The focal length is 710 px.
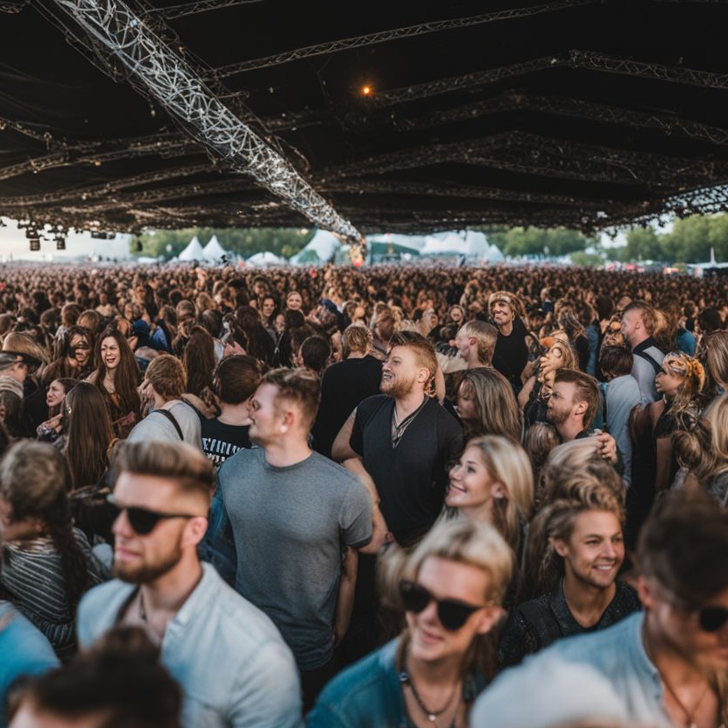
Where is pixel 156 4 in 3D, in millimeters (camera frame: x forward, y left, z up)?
(7400, 2149, 3712)

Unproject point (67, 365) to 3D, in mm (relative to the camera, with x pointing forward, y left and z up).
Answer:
(5580, 2340, -15)

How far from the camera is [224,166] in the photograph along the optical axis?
1424 cm

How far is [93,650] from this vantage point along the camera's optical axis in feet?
4.54

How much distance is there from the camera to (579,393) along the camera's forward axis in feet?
12.7

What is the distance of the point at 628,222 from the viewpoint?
2682cm

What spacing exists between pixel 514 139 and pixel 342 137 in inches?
138

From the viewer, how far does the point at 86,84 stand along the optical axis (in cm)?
984

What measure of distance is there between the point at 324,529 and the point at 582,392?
187 centimetres

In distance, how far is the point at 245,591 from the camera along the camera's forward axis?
2731 mm

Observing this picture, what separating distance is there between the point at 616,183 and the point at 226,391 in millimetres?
17661

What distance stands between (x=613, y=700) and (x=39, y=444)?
227 cm

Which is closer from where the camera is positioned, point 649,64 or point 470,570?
point 470,570

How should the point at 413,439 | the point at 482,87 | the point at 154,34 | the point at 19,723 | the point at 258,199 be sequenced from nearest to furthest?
the point at 19,723 → the point at 413,439 → the point at 154,34 → the point at 482,87 → the point at 258,199

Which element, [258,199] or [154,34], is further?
[258,199]

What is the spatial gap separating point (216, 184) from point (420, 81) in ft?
32.9

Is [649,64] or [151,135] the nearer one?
[649,64]

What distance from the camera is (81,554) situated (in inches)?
101

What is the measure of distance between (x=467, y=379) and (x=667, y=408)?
60.5 inches

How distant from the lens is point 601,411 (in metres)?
5.01

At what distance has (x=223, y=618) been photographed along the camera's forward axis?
1.74 metres

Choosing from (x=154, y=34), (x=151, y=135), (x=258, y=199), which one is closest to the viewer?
(x=154, y=34)

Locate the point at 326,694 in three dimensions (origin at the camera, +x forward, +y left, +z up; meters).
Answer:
(1.69, 0.09, -0.79)
